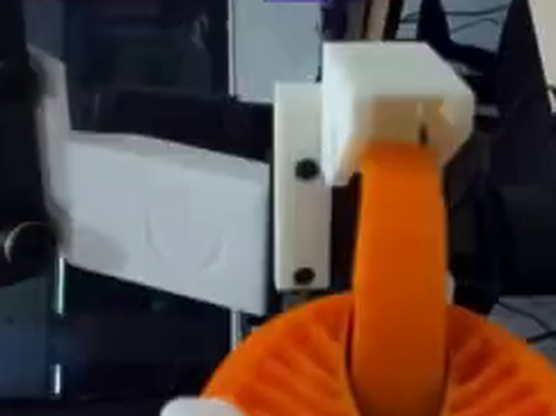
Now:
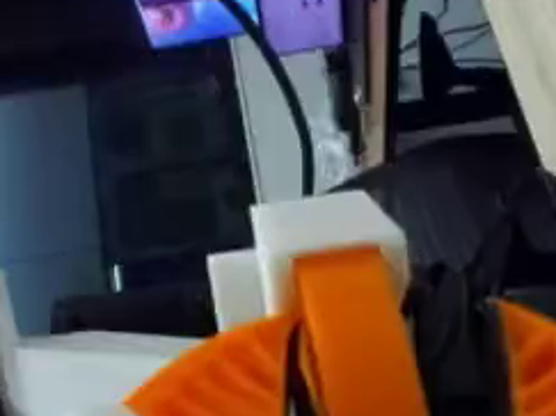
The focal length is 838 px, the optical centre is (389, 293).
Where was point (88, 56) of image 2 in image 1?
out of view
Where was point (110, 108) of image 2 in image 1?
[95, 26]
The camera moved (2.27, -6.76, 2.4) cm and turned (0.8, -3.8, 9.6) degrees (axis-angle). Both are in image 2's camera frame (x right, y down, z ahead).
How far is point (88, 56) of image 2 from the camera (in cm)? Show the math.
Match in image 1: out of view, so can't triangulate
Estimated depth ≈ 276.8 cm
